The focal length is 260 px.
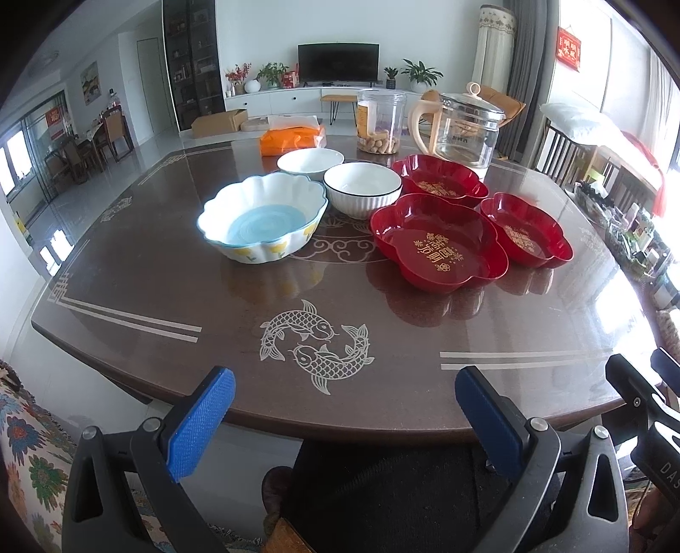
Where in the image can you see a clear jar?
(381, 121)

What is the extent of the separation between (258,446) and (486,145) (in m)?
1.032

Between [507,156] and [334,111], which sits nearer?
[507,156]

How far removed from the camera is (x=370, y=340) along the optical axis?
25.5 centimetres

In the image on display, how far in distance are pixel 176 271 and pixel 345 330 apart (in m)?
0.251

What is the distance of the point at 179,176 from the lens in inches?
20.46

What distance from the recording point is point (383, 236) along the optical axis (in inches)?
13.09

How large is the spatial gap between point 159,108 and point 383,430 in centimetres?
502.9

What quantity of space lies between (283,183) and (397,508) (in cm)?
43.7

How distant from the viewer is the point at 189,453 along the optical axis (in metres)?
0.063

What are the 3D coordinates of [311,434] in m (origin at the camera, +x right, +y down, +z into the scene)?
(-0.028, 0.123, 0.203)

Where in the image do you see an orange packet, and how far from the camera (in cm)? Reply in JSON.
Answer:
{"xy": [293, 138], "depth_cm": 51.7}

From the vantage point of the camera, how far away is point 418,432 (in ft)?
0.649

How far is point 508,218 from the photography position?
39.1 centimetres

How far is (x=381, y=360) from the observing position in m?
0.242

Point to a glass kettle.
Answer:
[466, 128]

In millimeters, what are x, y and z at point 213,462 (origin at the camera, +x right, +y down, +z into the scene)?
(-426, 551, 642)

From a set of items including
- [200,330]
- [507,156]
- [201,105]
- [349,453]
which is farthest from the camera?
[201,105]

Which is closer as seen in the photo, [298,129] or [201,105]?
[298,129]

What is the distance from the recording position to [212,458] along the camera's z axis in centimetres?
64.9
